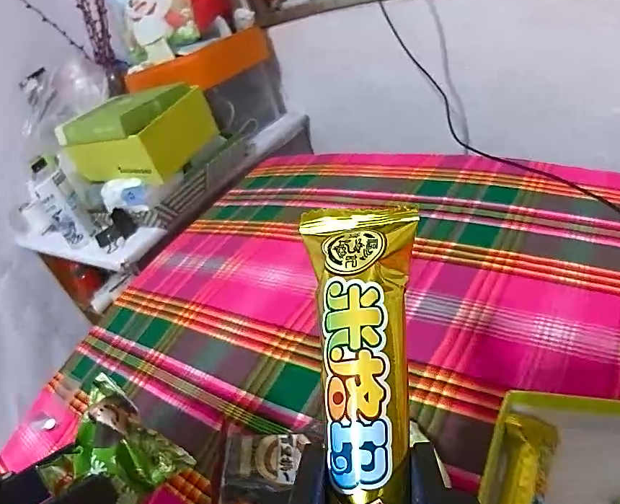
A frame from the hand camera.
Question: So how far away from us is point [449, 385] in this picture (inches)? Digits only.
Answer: 11.0

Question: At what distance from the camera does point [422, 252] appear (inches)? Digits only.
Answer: 15.9

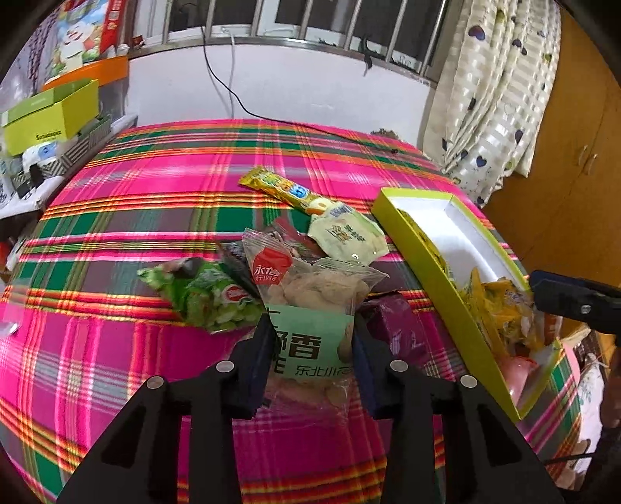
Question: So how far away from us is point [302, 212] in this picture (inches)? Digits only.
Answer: 10.1

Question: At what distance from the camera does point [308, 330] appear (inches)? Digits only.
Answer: 3.9

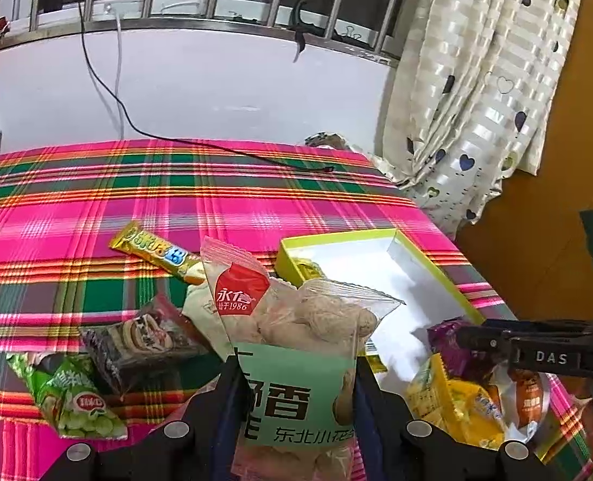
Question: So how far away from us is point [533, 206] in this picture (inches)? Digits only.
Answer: 33.3

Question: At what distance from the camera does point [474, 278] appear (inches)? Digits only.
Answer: 15.7

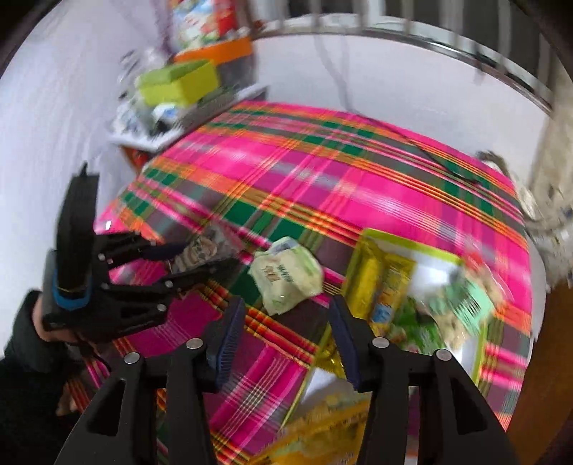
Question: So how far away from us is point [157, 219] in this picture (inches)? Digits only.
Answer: 12.2

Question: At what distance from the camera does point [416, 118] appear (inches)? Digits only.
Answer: 19.6

